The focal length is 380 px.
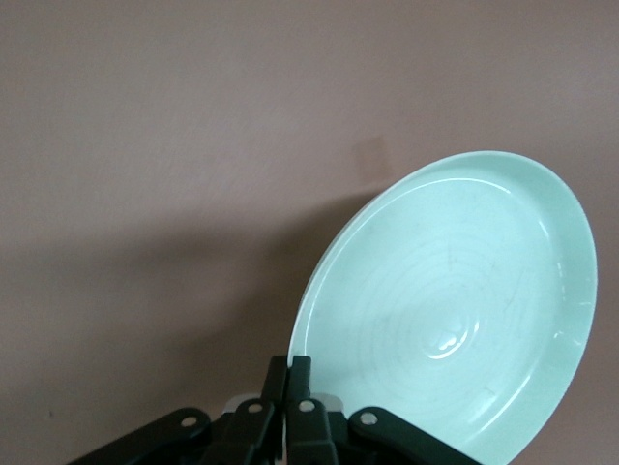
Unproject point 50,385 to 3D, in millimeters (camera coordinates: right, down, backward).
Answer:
(-151, 86, -215)

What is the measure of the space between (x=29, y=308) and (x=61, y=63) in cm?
13.6

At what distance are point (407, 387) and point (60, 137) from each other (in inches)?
9.06

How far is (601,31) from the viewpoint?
0.960 ft

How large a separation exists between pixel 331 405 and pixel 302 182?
146 mm

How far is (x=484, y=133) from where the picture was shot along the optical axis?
10.80 inches

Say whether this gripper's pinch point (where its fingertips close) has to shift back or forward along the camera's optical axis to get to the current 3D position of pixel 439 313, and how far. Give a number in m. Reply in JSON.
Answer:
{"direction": "forward", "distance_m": 0.026}

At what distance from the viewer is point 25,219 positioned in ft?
0.67

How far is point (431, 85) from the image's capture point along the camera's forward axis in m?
0.26

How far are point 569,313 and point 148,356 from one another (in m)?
0.25

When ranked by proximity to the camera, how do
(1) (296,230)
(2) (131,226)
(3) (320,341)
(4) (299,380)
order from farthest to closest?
1. (1) (296,230)
2. (2) (131,226)
3. (3) (320,341)
4. (4) (299,380)

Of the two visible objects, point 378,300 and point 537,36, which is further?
point 537,36

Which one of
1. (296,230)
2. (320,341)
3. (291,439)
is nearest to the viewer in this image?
(291,439)

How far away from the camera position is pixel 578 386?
324mm

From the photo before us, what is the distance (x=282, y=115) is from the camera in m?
0.23

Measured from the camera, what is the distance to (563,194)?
0.18m

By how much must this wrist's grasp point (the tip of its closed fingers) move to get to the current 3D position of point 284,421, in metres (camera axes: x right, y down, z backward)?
(0.001, -0.001, 0.040)

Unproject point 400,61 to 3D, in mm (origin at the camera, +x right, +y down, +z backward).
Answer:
(60, -118, -252)

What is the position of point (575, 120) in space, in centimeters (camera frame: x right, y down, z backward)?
(20.9, -9.2, -29.5)

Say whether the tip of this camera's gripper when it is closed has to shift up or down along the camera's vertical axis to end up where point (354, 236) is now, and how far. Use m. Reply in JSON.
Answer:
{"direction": "up", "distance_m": 0.062}

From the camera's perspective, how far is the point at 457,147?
10.61 inches

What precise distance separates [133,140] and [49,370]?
0.14 metres

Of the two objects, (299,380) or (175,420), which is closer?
(175,420)

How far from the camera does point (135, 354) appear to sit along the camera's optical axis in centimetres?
22.5

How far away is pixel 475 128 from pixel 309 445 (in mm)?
252

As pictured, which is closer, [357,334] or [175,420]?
[175,420]

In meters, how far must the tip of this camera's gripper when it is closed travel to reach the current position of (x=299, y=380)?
0.03
